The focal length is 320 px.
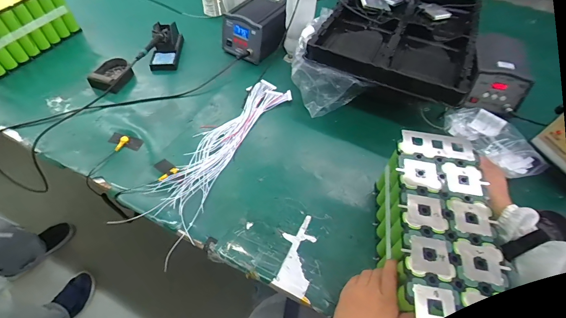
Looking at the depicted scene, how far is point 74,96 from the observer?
0.773 m

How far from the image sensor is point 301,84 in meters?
0.770

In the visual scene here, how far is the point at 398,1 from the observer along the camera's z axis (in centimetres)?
87.4

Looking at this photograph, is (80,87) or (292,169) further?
(80,87)

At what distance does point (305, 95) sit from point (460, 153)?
1.215 ft

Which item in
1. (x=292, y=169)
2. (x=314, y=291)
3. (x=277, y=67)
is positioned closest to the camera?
(x=314, y=291)

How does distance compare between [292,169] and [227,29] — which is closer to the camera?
[292,169]

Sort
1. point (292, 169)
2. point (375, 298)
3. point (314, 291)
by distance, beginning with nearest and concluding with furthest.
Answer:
point (375, 298), point (314, 291), point (292, 169)

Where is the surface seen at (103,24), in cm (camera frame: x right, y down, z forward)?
(-57.7, -43.4, 101.8)

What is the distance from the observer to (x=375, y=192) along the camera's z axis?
650mm

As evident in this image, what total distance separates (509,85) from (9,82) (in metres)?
1.250

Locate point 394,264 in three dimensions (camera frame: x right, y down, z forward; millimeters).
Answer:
(160, 151, 455)

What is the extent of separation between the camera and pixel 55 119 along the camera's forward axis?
28.72 inches

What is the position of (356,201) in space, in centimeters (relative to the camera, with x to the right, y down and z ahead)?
(14.6, 8.5, 63.2)

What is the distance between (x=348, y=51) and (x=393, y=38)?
10.9cm

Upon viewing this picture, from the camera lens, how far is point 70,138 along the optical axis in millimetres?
702

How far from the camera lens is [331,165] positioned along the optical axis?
67.9 cm

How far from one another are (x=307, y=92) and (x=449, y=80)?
12.37 inches

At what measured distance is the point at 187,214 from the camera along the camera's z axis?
0.598m

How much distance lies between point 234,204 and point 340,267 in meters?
0.229

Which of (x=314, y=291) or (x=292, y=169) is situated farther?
(x=292, y=169)

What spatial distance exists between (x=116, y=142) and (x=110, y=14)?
602mm

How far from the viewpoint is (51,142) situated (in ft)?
2.277
